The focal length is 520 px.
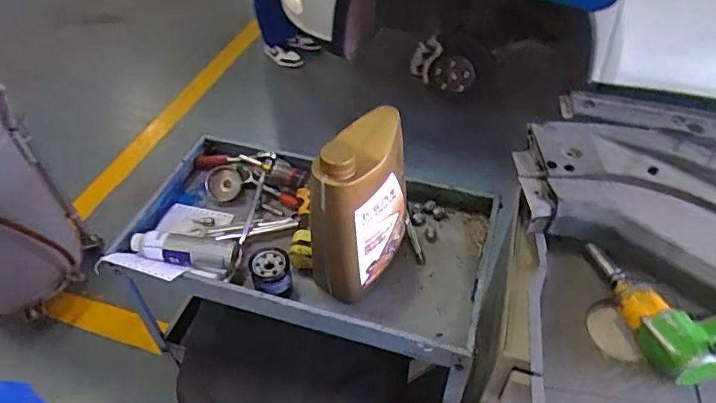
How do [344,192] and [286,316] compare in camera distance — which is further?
[286,316]

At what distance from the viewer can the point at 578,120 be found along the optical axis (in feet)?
3.352

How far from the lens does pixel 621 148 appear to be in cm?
94.0

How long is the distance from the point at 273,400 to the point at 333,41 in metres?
1.385

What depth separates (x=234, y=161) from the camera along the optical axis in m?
1.122

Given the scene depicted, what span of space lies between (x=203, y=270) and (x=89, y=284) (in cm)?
98.7

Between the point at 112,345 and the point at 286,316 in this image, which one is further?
the point at 112,345

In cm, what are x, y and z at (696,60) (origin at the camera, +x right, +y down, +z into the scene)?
(100.0, -41.5, 153.4)

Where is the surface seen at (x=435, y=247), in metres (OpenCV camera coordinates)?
(0.152, 0.090, 1.016)

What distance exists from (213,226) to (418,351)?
484 millimetres

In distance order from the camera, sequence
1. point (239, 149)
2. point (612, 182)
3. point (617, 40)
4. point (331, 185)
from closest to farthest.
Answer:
point (331, 185)
point (612, 182)
point (239, 149)
point (617, 40)

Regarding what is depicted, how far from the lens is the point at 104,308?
172.5 centimetres

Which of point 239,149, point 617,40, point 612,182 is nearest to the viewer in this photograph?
point 612,182

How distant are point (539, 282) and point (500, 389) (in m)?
0.193

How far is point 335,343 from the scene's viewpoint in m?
1.053

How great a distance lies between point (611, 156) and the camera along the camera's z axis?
3.019 ft

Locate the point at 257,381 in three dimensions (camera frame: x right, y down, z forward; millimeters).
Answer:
(-197, 353, 1020)

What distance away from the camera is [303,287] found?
969mm

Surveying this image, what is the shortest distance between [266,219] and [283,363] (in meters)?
0.293

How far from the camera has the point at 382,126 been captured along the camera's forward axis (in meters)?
0.770

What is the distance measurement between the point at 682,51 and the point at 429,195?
101.5 centimetres

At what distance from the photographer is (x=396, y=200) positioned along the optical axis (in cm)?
85.0

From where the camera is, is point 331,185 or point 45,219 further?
point 45,219
